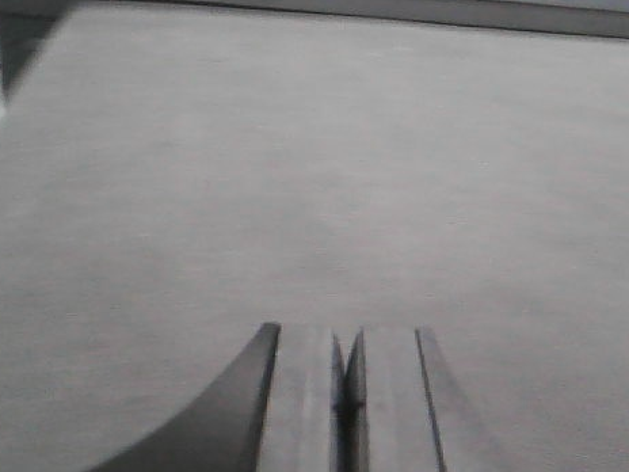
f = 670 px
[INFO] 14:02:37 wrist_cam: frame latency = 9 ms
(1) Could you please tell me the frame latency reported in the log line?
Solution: The reported frame latency is 9 ms.
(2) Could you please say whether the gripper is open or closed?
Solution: The gripper looks closed or nearly closed, with its two fingers almost touching.
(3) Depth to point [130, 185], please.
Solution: 45.5 centimeters
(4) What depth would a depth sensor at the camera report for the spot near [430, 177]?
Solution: 51.6 centimeters
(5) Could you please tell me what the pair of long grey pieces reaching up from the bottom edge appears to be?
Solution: They appear to be the two fingers of a gripper.
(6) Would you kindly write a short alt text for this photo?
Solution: A slightly blurry view past two grey gripper fingers toward a plain, empty grey surface.
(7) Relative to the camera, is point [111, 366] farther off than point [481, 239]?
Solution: no
